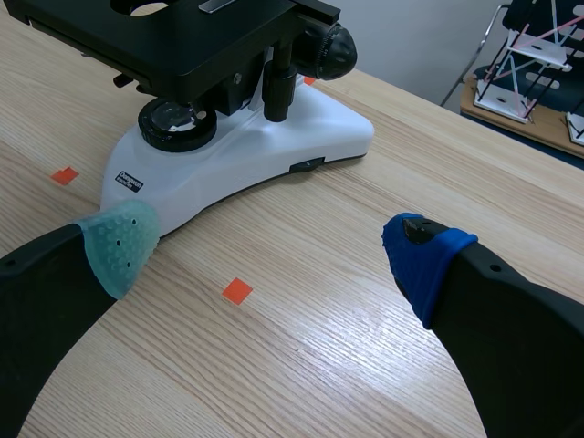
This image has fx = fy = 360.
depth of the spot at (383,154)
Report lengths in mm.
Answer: 434mm
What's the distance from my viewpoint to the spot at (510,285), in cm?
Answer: 7.5cm
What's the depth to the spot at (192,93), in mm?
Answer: 186mm
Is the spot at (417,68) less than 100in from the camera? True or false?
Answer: true
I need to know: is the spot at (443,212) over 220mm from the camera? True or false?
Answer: true
